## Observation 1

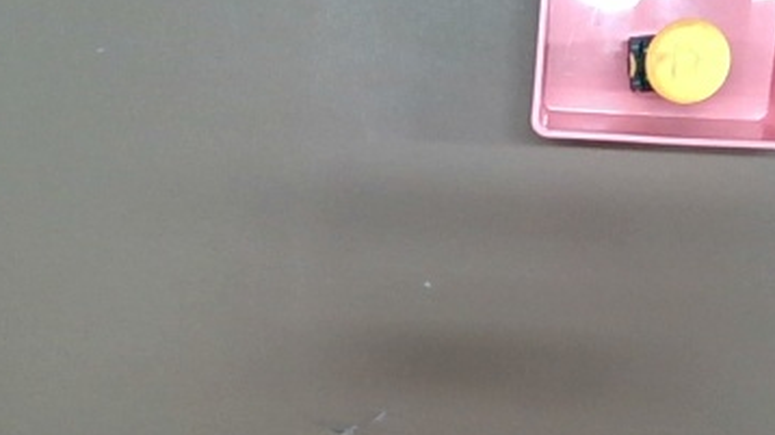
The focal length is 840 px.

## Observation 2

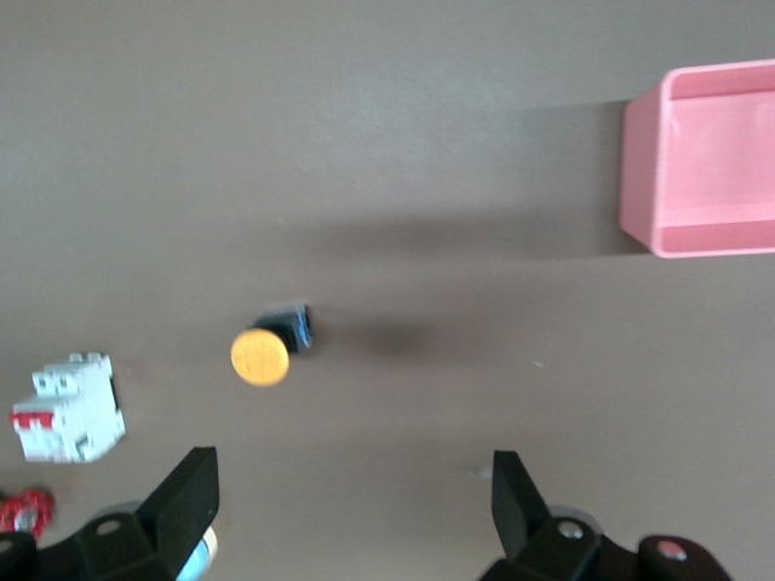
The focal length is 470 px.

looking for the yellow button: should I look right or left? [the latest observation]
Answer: left
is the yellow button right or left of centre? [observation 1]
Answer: right
